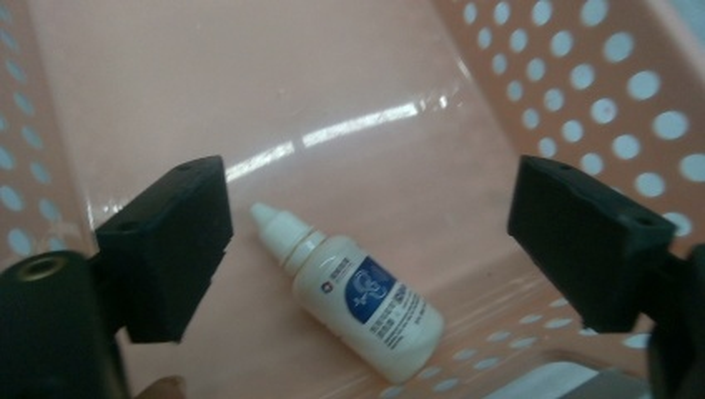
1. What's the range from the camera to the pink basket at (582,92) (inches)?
5.3
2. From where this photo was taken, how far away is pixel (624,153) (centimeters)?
12.9
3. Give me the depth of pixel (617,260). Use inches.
2.7
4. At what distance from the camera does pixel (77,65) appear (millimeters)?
167
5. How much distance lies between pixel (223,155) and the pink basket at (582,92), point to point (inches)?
5.9
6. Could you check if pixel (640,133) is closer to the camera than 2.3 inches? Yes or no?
no
